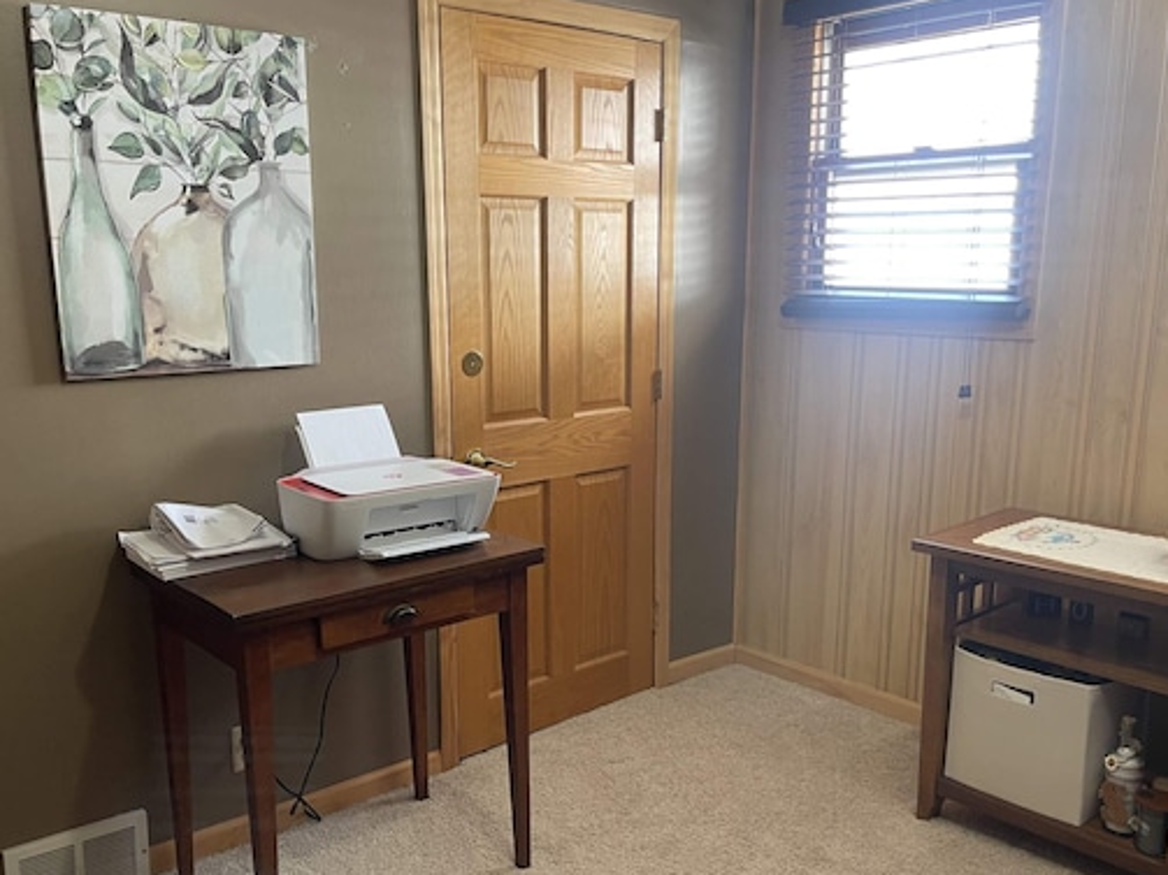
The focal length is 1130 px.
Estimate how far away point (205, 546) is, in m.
2.357
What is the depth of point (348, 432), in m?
2.627
